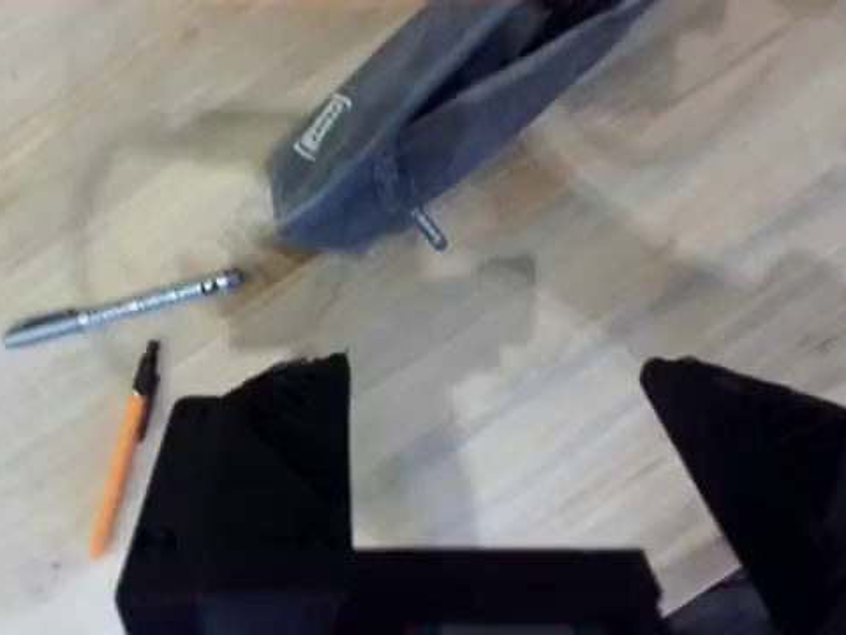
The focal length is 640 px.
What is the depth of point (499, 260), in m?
0.410
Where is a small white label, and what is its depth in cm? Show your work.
Position in the image: (341, 103)
Edges: (301, 155), (343, 96)
Span in pixels = √((343 − 301)² + (155 − 96)²) = 72 px
Real span ≈ 3.8 cm
Distance from the camera = focal length × real span / span in pixels = 640 × 3.8 / 72 = 33.8 cm
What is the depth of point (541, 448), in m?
0.435
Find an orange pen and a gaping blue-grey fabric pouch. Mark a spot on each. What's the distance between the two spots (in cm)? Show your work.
Orange pen: pixel (136, 415), depth ≈ 39.2 cm
Gaping blue-grey fabric pouch: pixel (482, 60), depth ≈ 31.9 cm
Gap in the image plane ≈ 27.1 cm
Depth gap = 39.2 − 31.9 = 7.3 cm
Straight-line distance = √(gap in the image plane² + depth gap²) = √(27.1² + 7.3²) = 28.1 cm
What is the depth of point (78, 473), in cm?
40.1
